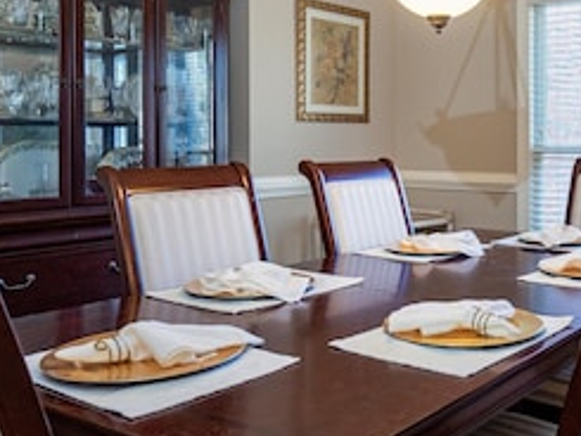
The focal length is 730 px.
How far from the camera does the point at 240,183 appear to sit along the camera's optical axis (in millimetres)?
2477

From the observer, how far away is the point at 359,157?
4405 millimetres

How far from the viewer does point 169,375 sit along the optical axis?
52.1 inches

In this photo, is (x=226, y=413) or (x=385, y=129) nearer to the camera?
(x=226, y=413)

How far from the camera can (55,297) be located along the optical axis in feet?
10.2

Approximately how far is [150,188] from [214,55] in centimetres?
158

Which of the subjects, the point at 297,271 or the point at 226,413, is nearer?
the point at 226,413

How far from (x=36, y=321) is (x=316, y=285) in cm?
65

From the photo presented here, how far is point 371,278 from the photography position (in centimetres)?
213

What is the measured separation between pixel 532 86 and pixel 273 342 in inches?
112

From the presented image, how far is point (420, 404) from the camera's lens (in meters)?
1.15

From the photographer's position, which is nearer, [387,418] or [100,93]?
[387,418]

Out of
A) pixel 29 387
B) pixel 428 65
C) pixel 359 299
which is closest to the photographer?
pixel 29 387

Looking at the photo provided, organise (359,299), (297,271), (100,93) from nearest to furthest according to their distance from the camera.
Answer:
(359,299) < (297,271) < (100,93)

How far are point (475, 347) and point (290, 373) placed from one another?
337 mm

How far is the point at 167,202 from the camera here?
2289 millimetres

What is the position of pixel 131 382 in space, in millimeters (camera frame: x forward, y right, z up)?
(1308, -235, -257)

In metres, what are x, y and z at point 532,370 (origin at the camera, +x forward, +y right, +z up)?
(1.31, 0.44, -0.28)

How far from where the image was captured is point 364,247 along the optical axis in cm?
275

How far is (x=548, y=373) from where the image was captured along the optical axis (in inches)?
54.0

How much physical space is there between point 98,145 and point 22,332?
5.85 ft

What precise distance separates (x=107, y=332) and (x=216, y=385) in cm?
43

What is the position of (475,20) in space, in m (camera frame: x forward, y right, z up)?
(4.08, 1.07, 1.16)
